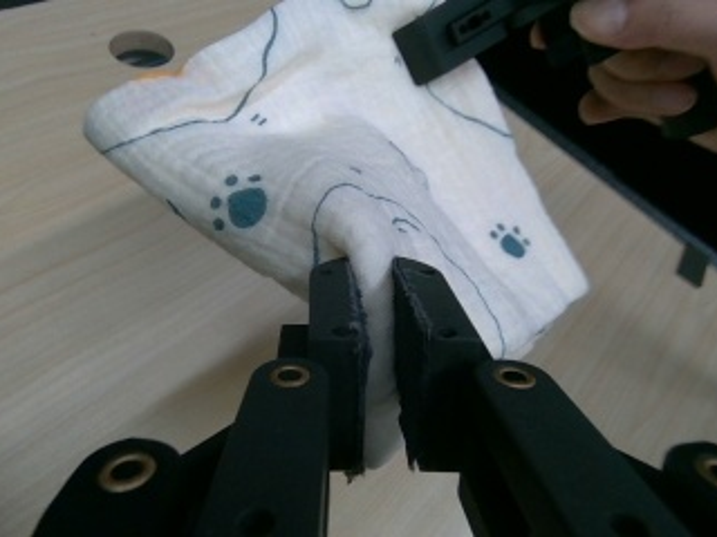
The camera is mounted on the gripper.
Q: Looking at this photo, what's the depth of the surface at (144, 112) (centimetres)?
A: It's roughly 13.3 centimetres from the lens.
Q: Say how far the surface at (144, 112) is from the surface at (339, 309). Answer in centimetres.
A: Approximately 9.0 centimetres.
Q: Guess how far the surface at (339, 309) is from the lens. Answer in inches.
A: Roughly 3.4 inches.
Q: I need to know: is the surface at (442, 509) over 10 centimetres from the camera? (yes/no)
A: yes
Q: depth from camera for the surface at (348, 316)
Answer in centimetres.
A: I'd estimate 8.3 centimetres.
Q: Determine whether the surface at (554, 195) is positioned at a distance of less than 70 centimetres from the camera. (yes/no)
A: yes
